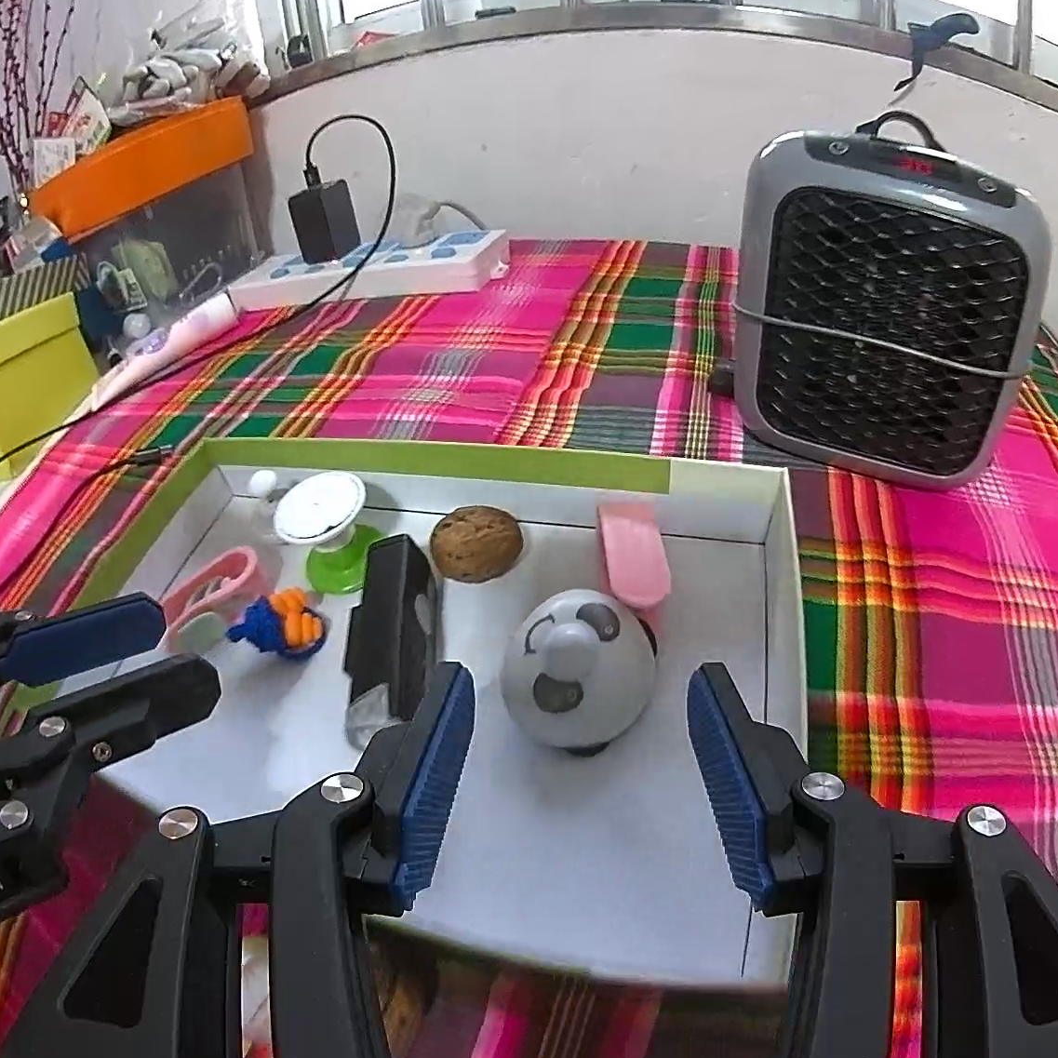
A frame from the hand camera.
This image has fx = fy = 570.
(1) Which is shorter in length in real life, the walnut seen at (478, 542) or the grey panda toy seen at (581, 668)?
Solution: walnut
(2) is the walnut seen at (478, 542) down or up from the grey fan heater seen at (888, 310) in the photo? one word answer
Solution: down
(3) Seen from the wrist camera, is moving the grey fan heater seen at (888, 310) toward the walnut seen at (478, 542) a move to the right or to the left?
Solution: left
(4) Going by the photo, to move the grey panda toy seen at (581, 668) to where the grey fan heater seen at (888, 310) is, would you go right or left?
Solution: right
